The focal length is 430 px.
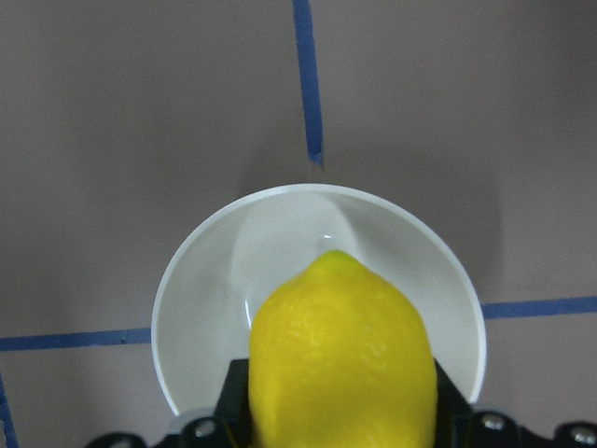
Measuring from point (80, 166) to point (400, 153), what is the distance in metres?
0.19

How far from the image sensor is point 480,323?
0.19 metres

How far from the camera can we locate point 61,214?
0.899 ft

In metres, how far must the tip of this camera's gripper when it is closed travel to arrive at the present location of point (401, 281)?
0.10

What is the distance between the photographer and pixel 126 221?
27.0 centimetres

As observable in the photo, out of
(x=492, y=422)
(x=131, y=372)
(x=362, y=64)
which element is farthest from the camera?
(x=131, y=372)

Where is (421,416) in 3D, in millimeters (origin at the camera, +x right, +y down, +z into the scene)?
(35, 55, 124)

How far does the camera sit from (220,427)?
11.2 cm

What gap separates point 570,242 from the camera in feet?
0.80

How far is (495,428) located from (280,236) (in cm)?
16.2

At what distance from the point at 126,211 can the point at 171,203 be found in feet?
0.10

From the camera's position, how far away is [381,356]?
124mm

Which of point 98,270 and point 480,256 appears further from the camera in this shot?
point 98,270

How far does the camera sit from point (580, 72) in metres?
0.23

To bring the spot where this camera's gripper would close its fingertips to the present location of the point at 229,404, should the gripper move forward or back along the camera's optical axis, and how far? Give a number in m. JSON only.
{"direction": "back", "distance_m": 0.036}

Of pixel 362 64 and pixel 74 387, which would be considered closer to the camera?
pixel 362 64

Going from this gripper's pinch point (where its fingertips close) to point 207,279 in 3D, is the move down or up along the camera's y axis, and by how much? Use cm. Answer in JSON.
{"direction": "up", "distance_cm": 2.8}

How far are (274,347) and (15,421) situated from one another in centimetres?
28.1

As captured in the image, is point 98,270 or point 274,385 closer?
point 274,385

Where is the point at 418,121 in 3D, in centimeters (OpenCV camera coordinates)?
(6.5, -5.7, 23.9)

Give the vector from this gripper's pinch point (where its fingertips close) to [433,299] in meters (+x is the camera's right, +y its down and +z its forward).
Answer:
(0.058, -0.019, 0.068)

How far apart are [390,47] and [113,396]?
0.927 ft

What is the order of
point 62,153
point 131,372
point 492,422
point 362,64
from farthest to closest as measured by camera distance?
point 131,372
point 62,153
point 362,64
point 492,422

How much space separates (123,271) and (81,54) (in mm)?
132

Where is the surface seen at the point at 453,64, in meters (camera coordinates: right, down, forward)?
(0.082, -0.086, 0.231)

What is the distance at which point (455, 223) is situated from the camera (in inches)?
9.73

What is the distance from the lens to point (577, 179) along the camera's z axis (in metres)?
0.24
